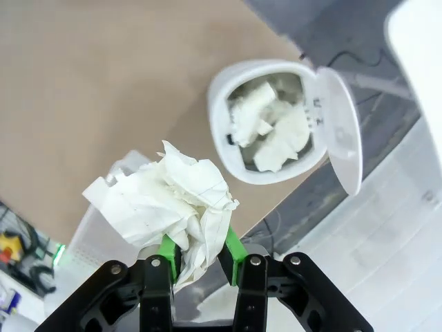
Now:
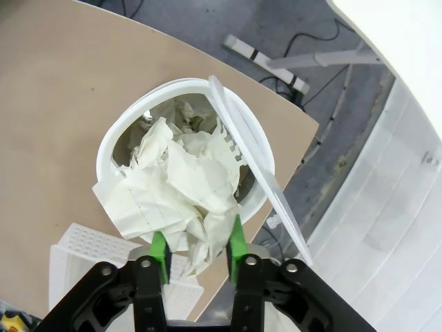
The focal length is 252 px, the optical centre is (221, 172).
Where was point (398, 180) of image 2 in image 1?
[396, 209]
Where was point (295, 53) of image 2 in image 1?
[338, 67]
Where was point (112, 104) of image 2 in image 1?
[209, 61]
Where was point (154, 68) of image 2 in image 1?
[250, 46]
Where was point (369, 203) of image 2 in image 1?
[364, 222]
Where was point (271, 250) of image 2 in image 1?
[262, 241]
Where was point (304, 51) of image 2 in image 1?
[344, 68]
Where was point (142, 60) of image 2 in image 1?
[243, 37]
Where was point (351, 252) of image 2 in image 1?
[337, 262]
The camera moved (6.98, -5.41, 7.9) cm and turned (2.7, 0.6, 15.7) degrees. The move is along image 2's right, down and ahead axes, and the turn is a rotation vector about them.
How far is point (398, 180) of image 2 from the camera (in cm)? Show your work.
Same point in image 1: (396, 209)
Lens distortion: too large to triangulate
Depth by eye ≈ 108.7 cm
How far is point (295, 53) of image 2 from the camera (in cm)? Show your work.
Same point in image 1: (338, 67)
Lens distortion: too large to triangulate
Depth by eye ≈ 117.1 cm
